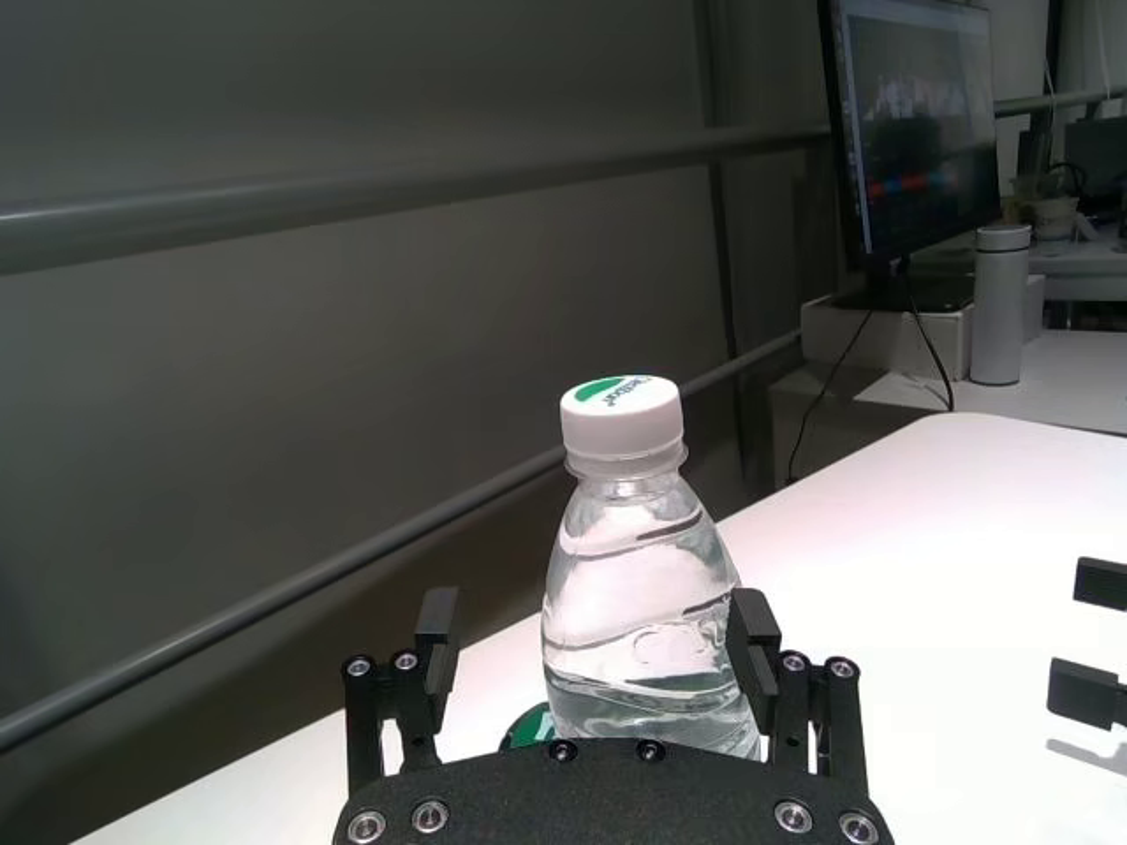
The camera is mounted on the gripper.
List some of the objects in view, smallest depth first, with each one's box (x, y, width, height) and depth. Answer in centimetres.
clear plastic water bottle: [542, 377, 217, 380]; 18.7 cm
white thermos bottle: [970, 225, 60, 161]; 92.5 cm
black computer monitor: [821, 0, 179, 275]; 98.0 cm
white box: [799, 275, 245, 105]; 109.7 cm

